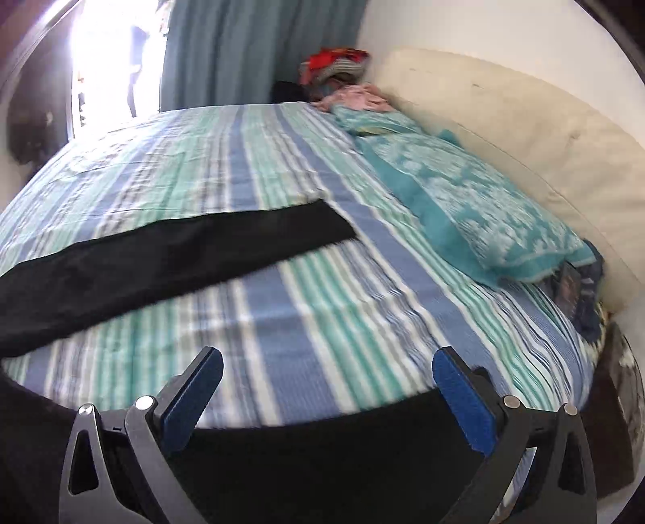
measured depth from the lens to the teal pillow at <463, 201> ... 0.389 metres.
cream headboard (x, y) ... <503, 120>
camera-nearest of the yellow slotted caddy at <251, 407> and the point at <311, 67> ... Not in this picture.
